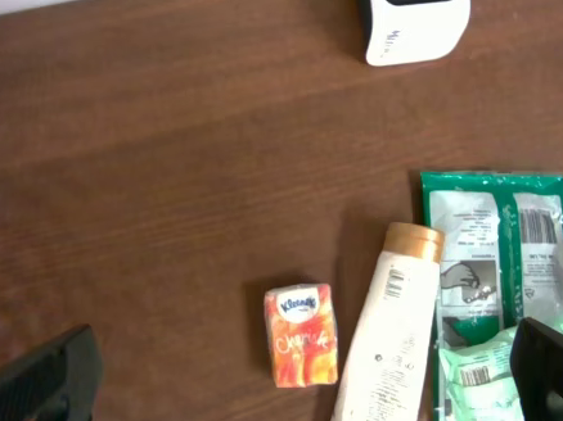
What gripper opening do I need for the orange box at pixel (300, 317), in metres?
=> 0.055
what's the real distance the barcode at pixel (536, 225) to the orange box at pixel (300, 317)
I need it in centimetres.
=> 22.9
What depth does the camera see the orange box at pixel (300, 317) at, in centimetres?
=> 33.6
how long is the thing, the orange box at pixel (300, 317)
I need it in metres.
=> 0.077
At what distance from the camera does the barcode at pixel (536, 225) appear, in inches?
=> 14.8
